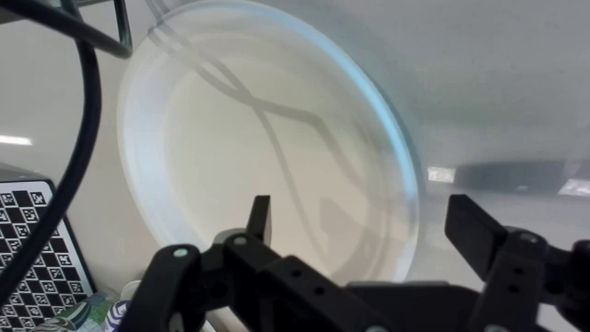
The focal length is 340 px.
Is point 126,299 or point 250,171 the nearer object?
point 250,171

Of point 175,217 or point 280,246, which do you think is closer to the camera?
point 280,246

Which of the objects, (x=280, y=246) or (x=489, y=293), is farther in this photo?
(x=280, y=246)

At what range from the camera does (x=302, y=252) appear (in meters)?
0.236

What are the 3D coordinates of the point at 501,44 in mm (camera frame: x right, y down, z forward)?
(86, -52, 143)

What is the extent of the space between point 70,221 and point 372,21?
39.0 cm

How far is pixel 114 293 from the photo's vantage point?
0.396m

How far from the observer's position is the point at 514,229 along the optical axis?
0.404 feet

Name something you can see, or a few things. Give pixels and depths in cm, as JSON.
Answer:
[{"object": "plate", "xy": [216, 152], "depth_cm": 23.8}]

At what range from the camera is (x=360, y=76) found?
162mm

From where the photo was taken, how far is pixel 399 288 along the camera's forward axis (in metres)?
0.095

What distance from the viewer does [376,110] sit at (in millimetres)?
162

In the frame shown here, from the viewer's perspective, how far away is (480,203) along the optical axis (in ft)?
0.556

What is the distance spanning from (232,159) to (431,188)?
5.08 inches

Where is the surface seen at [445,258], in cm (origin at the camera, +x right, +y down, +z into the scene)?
(8.3, 5.1, 18.9)

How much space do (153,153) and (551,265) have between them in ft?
0.817

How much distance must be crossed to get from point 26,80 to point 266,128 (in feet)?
0.865

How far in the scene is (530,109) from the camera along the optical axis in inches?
5.75
